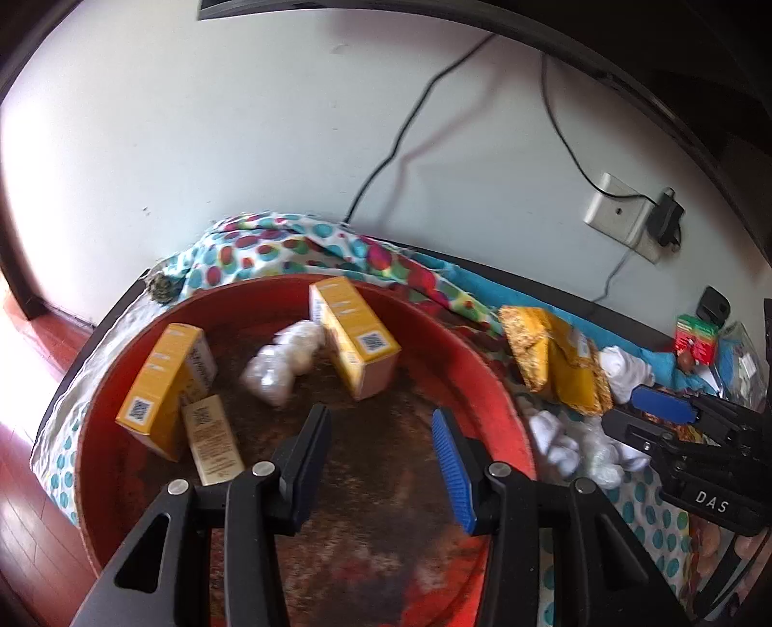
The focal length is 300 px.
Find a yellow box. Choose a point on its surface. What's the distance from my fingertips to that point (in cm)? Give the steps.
Where the fingertips would meet: pixel (380, 410), depth ~ 13.1 cm
Yellow box: pixel (363, 349), depth ~ 19.6 cm
Ahead = object depth - fingertip depth = 19.6 - 13.1 = 6.5 cm
Right of the fingertips ~ -1.2 cm
Down from the fingertips ~ -2.4 cm
Straight-line distance = sqrt(ahead**2 + right**2 + down**2) = sqrt(6.5**2 + (-1.2)**2 + (-2.4)**2) = 7.0 cm
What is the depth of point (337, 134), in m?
0.304
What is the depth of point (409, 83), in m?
0.246
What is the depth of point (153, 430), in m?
0.130
